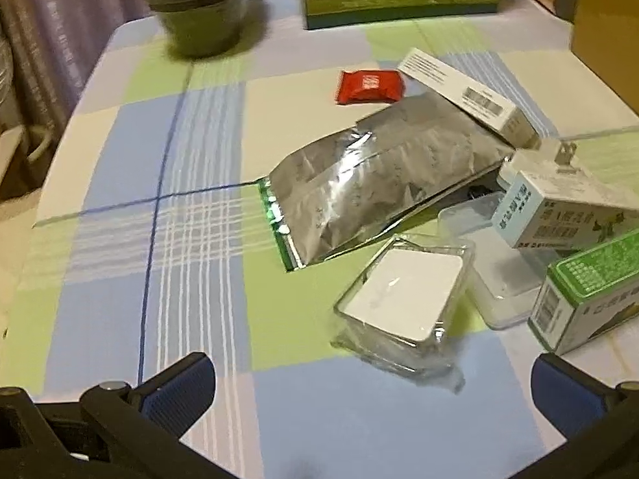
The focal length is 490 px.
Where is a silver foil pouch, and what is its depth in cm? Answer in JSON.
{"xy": [370, 177], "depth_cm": 33.0}
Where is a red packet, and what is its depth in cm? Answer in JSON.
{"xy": [367, 86], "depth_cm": 45.0}
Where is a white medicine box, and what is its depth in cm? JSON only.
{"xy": [571, 209], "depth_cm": 26.7}
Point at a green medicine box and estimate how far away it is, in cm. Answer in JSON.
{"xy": [616, 281], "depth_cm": 23.9}
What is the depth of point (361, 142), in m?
0.34
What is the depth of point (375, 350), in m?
0.27
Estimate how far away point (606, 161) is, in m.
0.40
